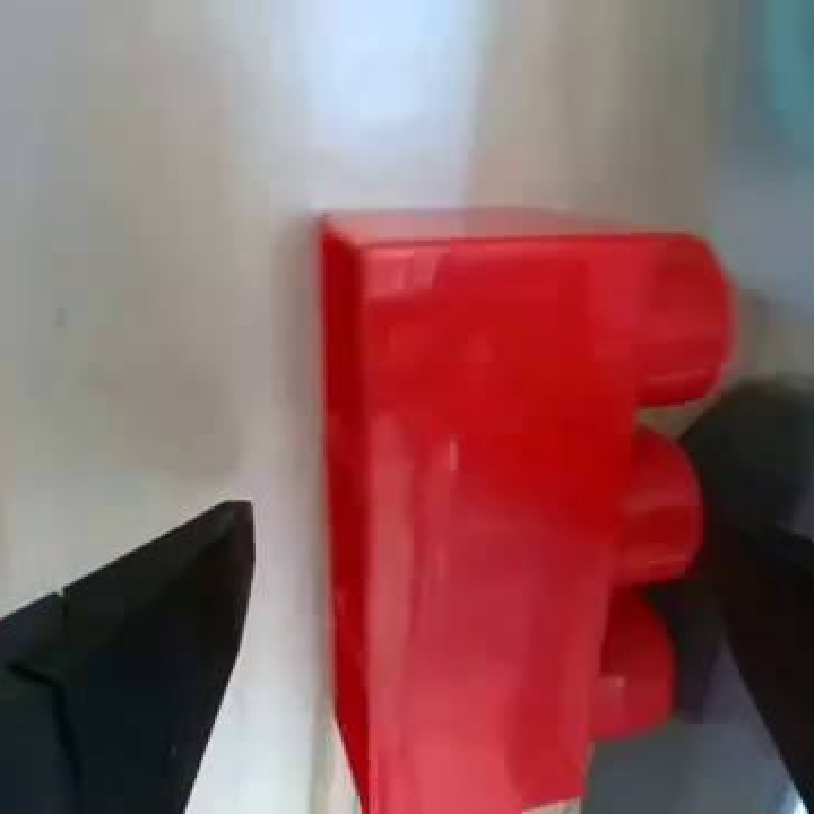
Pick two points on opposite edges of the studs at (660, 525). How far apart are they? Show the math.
Real size ~ 2.2 cm
Opposite edges: (657, 582), (666, 438)
Size in the image = sqrt((666 - 657)**2 + (582 - 438)**2) = 144 px
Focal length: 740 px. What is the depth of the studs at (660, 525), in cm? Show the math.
Depth = focal length * real size / size in the image = 740 * 2.2 / 144 = 11.3 cm
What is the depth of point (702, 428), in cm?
13.4
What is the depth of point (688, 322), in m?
0.095
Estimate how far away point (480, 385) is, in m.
0.087
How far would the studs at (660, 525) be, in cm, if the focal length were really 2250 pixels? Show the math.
Depth = focal length * real size / size in the image = 2250 * 2.2 / 144 = 34.4 cm
